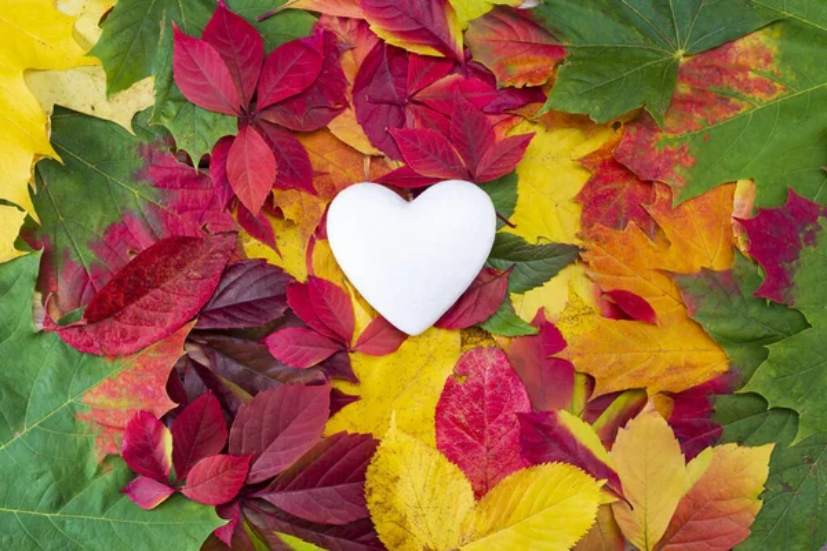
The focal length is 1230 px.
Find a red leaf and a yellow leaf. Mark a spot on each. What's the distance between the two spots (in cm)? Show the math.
Red leaf: pixel (152, 295), depth: about 54.0 cm
Yellow leaf: pixel (400, 386), depth: about 55.9 cm
Gap in the image plane: about 11.7 cm
Depth gap = 55.9 - 54.0 = 1.9 cm
Total distance = sqrt(gap in the image plane^2 + depth gap^2) = sqrt(11.7^2 + 1.9^2) = 11.9 cm
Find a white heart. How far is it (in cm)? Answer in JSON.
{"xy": [411, 247], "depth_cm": 54.1}
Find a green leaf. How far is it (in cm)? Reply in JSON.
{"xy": [738, 313], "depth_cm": 54.9}
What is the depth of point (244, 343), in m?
0.555
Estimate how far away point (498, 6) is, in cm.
54.8
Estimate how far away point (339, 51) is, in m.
0.556
